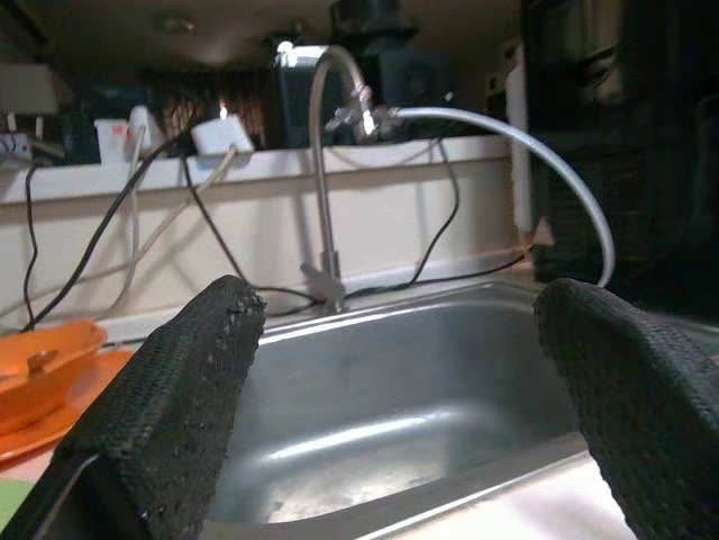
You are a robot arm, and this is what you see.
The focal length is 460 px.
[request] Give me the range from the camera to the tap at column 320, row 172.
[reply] approx. 60.9 centimeters
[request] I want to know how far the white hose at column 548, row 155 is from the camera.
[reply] approx. 47.4 centimeters
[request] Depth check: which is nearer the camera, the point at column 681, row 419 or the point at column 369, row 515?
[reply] the point at column 681, row 419
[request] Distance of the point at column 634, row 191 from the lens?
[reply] approx. 50.3 centimeters
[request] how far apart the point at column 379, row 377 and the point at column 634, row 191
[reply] approx. 38.7 centimeters
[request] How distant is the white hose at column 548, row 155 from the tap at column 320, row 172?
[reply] approx. 28.6 centimeters
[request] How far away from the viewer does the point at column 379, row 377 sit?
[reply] approx. 62.8 centimeters
